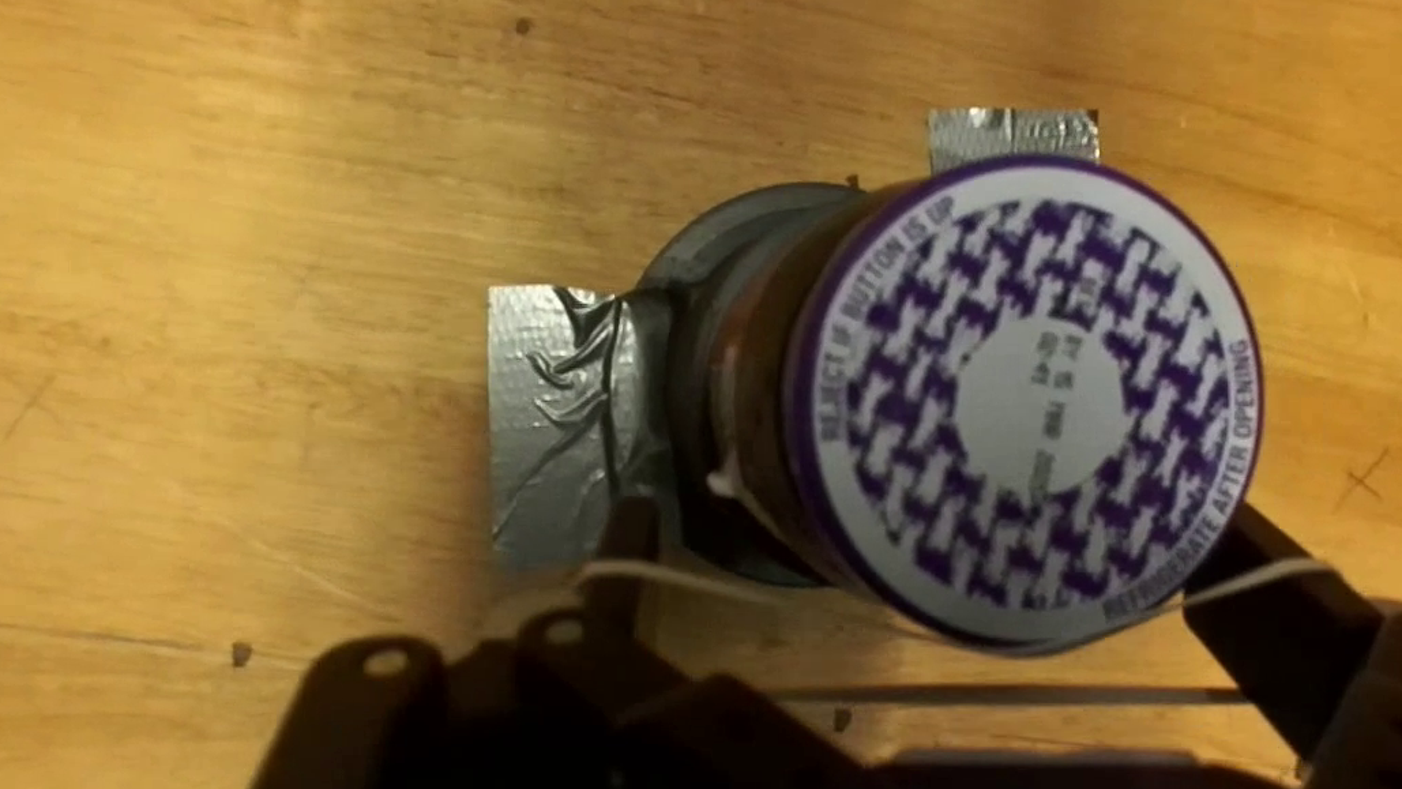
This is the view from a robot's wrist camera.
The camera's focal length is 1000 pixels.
the purple-and-white patterned lid seen at (1022, 384) how wide
Give it in mm. roughly 66 mm
depth from camera for the purple-and-white patterned lid seen at (1022, 384)
Give it in mm. Roughly 133 mm.
